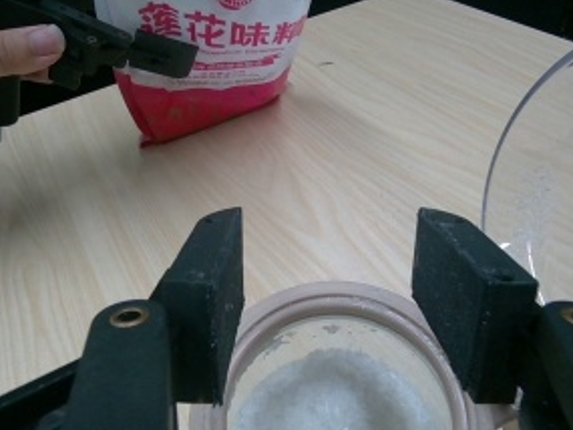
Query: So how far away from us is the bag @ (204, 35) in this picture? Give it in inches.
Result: 11.2 inches.
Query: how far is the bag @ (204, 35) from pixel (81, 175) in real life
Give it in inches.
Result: 6.0 inches.
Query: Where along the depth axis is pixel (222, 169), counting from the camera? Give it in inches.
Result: 13.3 inches.
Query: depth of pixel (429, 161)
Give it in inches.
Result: 12.7 inches.
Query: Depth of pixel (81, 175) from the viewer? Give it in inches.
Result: 13.7 inches.
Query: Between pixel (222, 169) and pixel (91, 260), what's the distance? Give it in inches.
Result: 4.5 inches.
